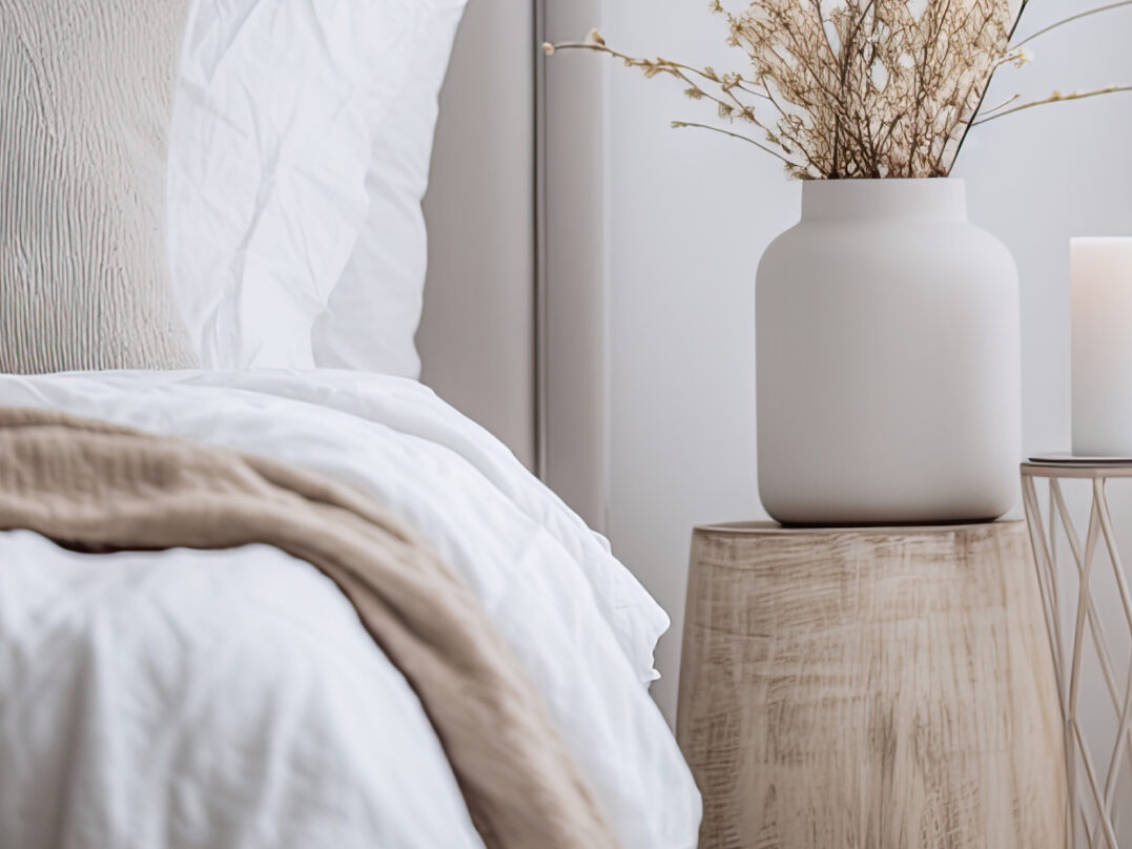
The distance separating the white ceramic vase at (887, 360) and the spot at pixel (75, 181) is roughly 589 mm.
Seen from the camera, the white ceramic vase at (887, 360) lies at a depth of 1591 mm.
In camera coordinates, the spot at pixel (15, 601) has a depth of 990 mm.
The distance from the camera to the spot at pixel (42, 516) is 1047 mm.
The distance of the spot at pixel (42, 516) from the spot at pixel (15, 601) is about 66 mm.
